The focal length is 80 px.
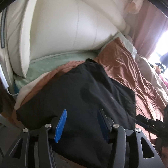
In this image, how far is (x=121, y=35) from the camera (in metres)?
0.82

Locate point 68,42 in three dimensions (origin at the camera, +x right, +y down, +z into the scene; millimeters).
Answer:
(-82, -227, 384)

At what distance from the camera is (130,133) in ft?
0.20

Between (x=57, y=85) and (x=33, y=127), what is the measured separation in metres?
0.10

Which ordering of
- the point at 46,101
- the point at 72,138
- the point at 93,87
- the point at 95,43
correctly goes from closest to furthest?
the point at 72,138
the point at 46,101
the point at 93,87
the point at 95,43

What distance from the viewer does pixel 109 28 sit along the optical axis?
0.63 metres

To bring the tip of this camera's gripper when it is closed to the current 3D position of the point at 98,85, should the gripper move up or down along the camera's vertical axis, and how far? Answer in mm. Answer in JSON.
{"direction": "up", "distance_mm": 38}

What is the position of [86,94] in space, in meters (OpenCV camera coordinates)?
(0.007, 0.023, 0.182)

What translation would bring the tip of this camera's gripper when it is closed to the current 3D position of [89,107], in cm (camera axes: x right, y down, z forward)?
(1.6, 0.3, 3.0)

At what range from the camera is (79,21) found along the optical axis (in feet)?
1.08

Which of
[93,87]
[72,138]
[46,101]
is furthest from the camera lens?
[93,87]

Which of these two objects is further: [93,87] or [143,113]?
[143,113]

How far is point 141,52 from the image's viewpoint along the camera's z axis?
113.8 centimetres

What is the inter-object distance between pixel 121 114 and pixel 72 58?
1.415 feet

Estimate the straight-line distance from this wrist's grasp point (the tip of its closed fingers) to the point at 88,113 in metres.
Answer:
0.03

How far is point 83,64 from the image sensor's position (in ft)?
0.92

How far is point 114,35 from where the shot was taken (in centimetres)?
77.2

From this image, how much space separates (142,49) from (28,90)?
5.546ft

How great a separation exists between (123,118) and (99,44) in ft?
2.12

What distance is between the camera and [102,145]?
9.5 centimetres

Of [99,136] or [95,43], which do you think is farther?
[95,43]

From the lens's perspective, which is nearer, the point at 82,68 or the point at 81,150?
the point at 81,150

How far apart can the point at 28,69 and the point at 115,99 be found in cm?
35.9

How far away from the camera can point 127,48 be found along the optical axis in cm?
80.3

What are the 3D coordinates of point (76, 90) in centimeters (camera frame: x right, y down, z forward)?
(-1.6, 1.4, 18.0)

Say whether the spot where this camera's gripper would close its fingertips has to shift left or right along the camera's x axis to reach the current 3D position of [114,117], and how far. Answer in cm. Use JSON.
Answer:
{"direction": "right", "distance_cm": 7.4}

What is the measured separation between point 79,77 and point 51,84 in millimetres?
76
